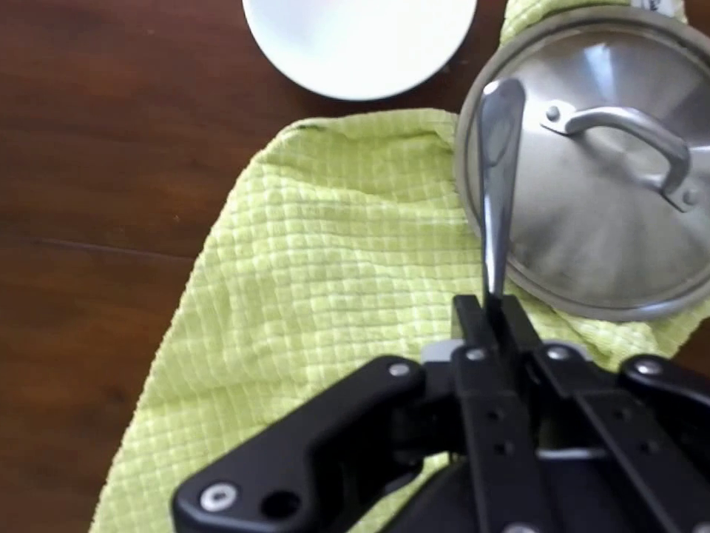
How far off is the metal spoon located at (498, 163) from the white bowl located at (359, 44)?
Taking depth into account, the white bowl located at (359, 44) and the metal spoon located at (498, 163) are 215 millimeters apart.

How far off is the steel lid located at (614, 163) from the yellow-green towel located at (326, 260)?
Taking depth into account, the yellow-green towel located at (326, 260) and the steel lid located at (614, 163) are 182 millimeters apart.

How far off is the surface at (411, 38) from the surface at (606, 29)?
Taking depth into account, the surface at (606, 29) and the surface at (411, 38) are 122 millimeters apart.

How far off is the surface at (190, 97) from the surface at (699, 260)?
Taking depth into account, the surface at (699, 260) and the surface at (190, 97) are 333 millimeters apart.

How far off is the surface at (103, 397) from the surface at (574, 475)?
Taking depth into account, the surface at (574, 475) and the surface at (103, 397) are 326 millimeters apart.

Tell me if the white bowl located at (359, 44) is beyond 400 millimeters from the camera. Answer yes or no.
no

